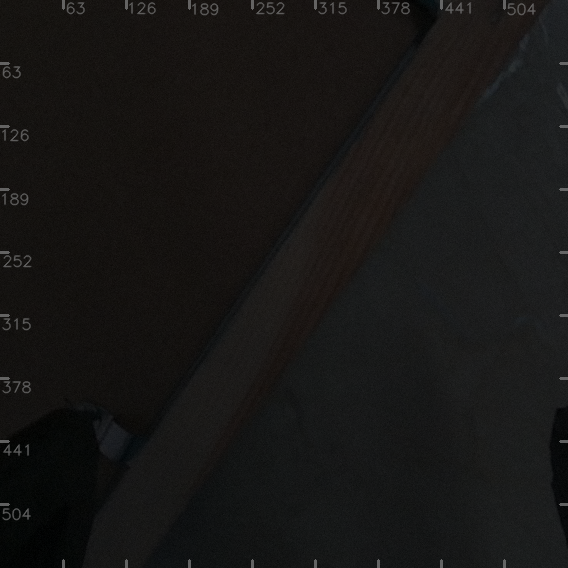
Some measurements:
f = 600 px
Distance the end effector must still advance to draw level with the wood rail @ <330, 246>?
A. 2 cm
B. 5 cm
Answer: B
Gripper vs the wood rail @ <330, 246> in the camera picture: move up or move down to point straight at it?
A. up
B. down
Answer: A
